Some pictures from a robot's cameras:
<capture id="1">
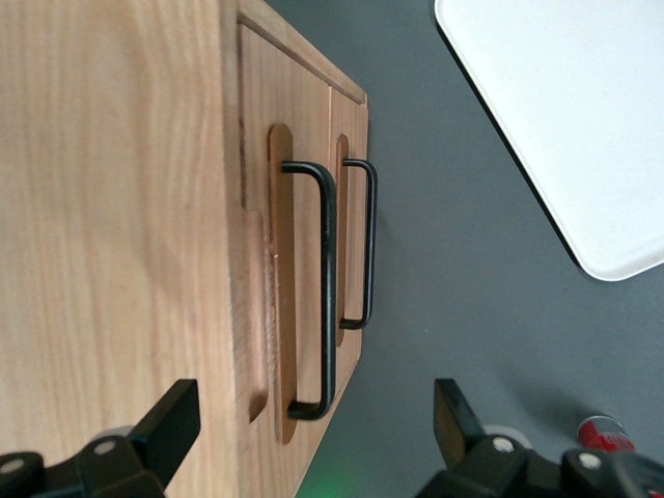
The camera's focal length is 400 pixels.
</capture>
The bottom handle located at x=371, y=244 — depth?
38.8cm
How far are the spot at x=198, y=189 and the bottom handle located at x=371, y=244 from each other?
22.2cm
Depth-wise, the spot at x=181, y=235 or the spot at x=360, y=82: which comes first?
the spot at x=181, y=235
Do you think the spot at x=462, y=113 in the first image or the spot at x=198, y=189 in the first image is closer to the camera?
the spot at x=198, y=189 in the first image
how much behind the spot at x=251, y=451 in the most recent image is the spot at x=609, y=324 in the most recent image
23.7cm
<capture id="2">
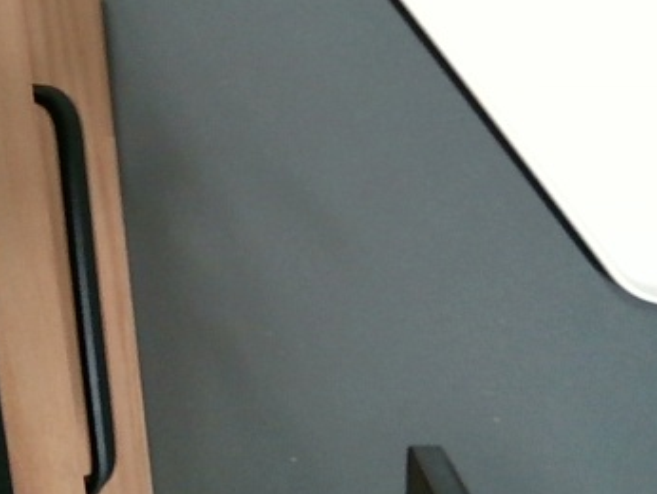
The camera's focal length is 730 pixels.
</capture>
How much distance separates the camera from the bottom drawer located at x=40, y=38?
30.6cm
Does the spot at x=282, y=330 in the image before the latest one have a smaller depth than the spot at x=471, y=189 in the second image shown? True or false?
true
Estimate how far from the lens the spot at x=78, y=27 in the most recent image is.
34.8cm
